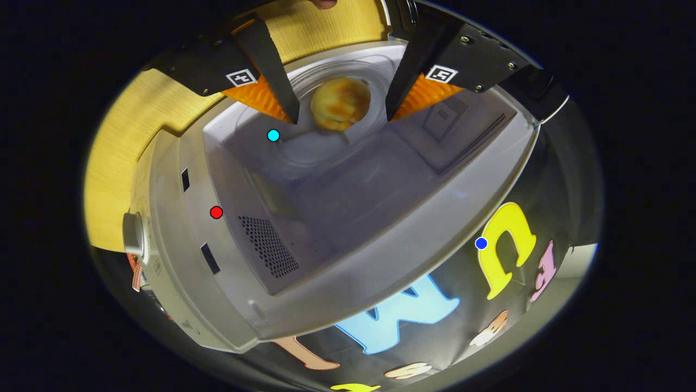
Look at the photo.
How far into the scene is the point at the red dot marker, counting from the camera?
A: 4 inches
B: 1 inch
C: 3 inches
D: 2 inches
A
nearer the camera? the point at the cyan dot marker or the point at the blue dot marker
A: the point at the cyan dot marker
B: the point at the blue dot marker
A
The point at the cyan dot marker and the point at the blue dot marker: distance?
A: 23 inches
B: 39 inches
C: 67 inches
A
